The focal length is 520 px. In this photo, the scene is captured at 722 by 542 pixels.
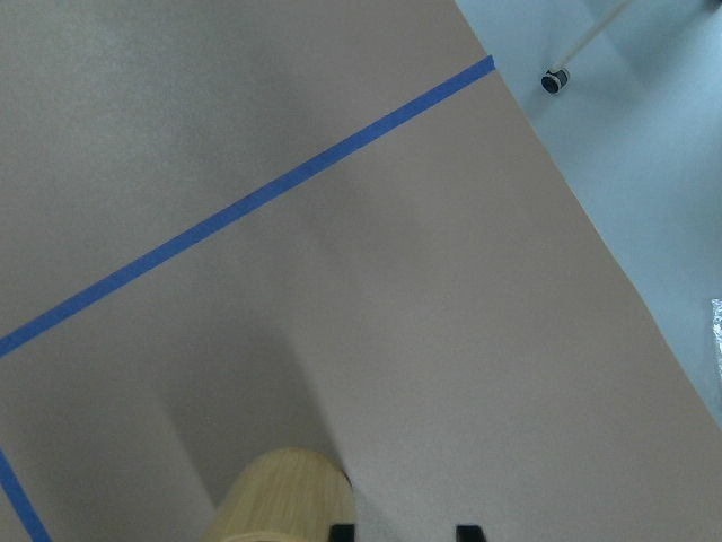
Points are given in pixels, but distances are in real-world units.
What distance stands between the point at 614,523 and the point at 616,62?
117.7 cm

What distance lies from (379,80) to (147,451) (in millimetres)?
276

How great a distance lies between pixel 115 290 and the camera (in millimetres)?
326

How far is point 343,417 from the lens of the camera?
0.33 metres

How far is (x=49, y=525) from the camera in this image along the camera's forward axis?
0.32 metres

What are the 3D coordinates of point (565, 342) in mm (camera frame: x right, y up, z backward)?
(130, -47, -334)

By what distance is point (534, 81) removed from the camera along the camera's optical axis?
1.20 metres

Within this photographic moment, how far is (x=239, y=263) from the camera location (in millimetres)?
330

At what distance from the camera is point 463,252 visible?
33.6cm

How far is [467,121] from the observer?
34.1 cm

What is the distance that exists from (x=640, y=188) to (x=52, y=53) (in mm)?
1201

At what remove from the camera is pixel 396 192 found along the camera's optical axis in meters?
0.34

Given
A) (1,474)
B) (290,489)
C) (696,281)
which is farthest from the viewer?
(696,281)

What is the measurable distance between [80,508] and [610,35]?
136.5 cm

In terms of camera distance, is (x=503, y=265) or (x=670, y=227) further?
(x=670, y=227)

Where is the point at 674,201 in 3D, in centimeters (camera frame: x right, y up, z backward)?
(71.5, 15.5, -119.4)

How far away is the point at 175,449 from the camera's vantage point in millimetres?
322

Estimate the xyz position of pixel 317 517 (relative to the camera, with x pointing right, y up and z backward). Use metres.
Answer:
(-0.020, -0.108, -0.227)

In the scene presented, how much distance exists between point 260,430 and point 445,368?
0.12 meters

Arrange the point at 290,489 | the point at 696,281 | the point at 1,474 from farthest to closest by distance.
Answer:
the point at 696,281 > the point at 1,474 > the point at 290,489

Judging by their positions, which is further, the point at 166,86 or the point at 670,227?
the point at 670,227

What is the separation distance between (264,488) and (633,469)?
0.23m

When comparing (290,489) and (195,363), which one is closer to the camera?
(290,489)
